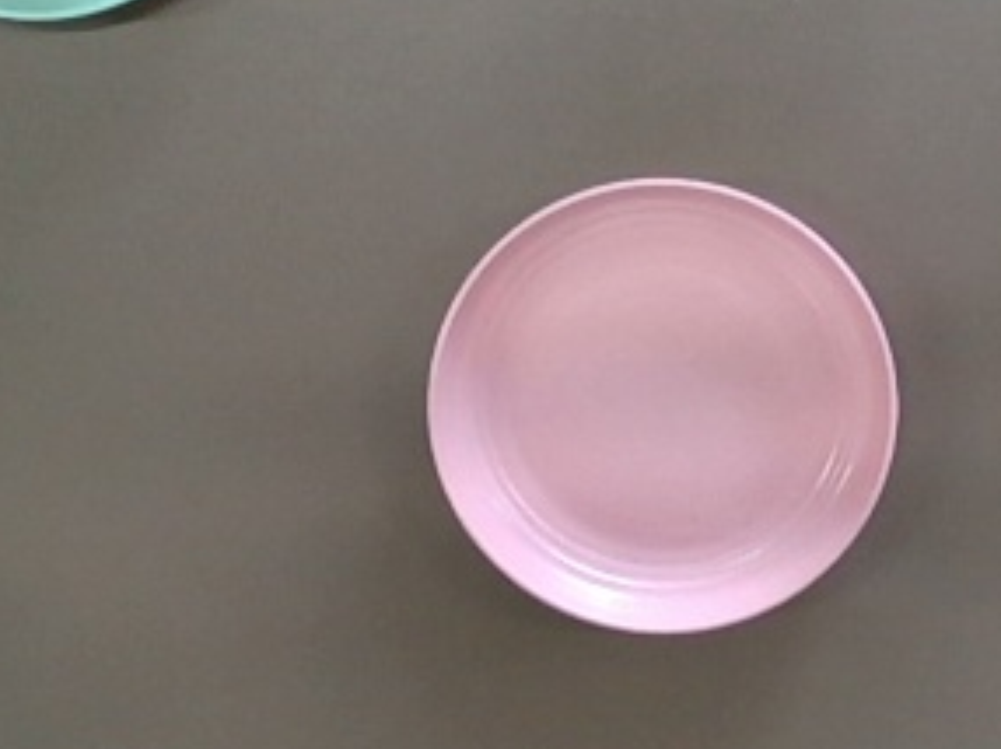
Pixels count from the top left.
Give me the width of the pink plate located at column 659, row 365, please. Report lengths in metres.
roughly 0.198m
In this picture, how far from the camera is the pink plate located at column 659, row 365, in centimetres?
Depth: 59.2cm.
